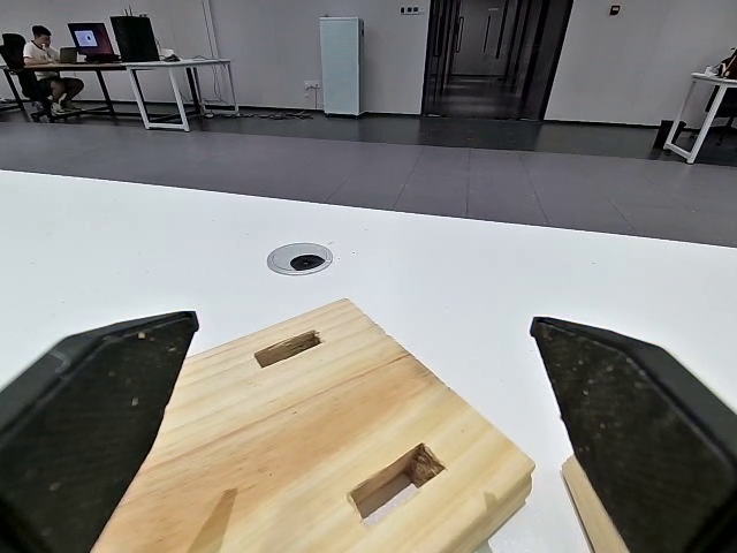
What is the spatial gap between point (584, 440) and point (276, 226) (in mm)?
359

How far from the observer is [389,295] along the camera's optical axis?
10.89 inches

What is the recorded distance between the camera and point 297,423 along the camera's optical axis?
14.9cm

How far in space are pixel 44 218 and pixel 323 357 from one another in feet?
1.410

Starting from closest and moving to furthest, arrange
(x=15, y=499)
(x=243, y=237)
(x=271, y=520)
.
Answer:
(x=15, y=499)
(x=271, y=520)
(x=243, y=237)

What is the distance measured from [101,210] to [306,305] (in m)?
0.329

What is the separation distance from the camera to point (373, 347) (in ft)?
0.611

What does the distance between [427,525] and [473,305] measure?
17.7cm

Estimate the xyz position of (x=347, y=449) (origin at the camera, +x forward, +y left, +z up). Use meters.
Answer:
(0.138, 0.008, -0.060)

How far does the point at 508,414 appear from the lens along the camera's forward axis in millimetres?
183

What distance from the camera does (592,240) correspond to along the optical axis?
0.362 metres

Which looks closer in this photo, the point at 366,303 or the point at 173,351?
the point at 173,351

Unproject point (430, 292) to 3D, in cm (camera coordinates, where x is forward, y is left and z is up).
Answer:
(28.1, -5.1, 0.5)

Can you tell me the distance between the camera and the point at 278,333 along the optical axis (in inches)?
7.70

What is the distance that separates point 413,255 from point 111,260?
0.280m

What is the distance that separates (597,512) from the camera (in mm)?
132

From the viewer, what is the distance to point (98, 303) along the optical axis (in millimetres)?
268

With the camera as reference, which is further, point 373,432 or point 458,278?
point 458,278

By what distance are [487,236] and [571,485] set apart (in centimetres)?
26.3

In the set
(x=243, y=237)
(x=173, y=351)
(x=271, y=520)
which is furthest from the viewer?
(x=243, y=237)

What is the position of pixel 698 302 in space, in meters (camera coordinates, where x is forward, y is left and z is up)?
(0.276, -0.263, -0.003)

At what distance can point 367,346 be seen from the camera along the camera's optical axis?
0.186 meters

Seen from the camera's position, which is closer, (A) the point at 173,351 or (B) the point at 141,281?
(A) the point at 173,351
